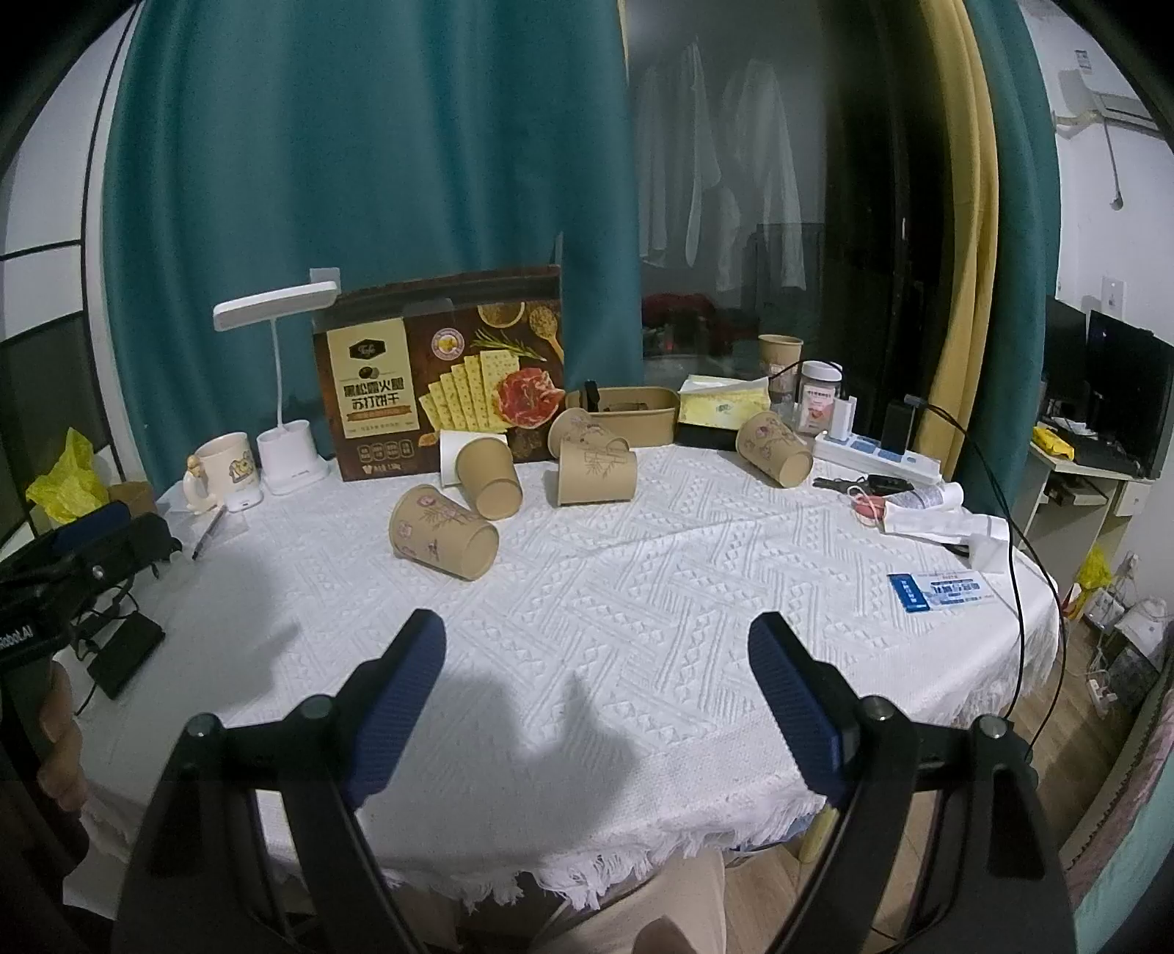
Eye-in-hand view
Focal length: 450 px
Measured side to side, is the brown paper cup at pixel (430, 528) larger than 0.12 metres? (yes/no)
no
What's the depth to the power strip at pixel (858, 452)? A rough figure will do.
approximately 0.53 metres
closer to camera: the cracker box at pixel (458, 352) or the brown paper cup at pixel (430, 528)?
the brown paper cup
